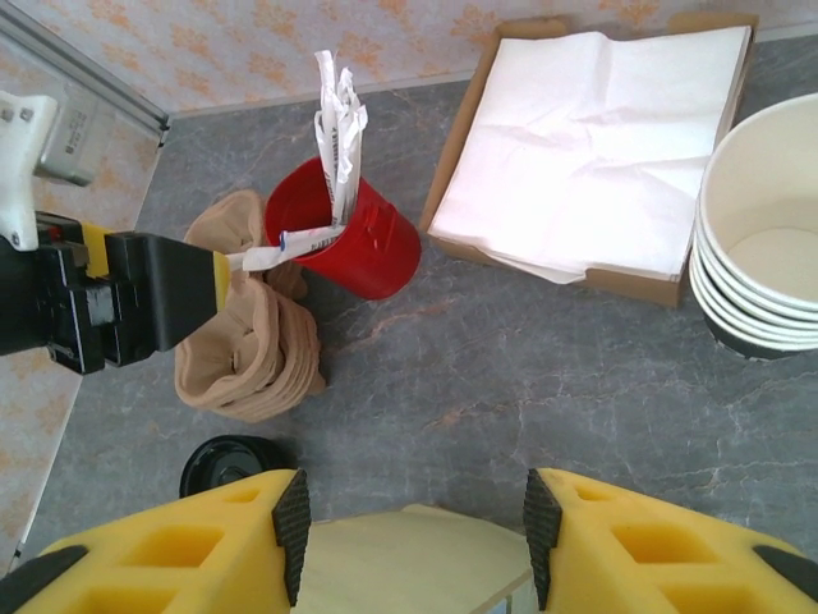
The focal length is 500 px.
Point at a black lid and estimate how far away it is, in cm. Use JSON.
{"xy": [225, 459], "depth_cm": 46.7}
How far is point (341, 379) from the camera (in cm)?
48.7
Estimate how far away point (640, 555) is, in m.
0.07
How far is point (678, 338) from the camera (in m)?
0.37
